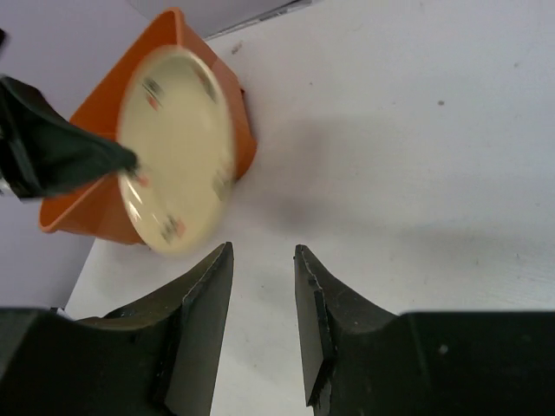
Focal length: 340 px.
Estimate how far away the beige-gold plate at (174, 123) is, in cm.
25.1
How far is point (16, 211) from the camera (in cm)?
71.9
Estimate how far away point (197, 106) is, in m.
0.256
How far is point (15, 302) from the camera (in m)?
0.740
